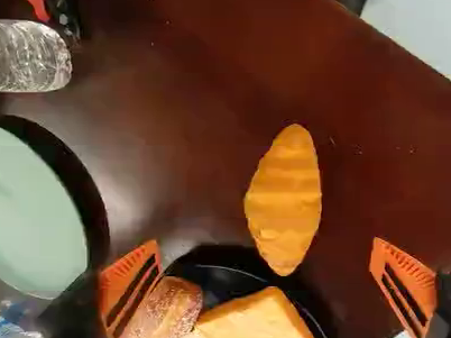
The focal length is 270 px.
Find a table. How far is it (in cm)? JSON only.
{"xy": [187, 57], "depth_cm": 23.5}
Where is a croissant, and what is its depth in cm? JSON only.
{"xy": [282, 202], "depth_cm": 21.7}
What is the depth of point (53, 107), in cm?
29.0
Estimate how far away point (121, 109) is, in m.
0.27
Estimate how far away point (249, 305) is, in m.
0.27
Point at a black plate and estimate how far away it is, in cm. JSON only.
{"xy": [217, 276], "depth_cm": 30.6}
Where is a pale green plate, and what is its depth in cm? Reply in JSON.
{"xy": [9, 211], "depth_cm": 36.3}
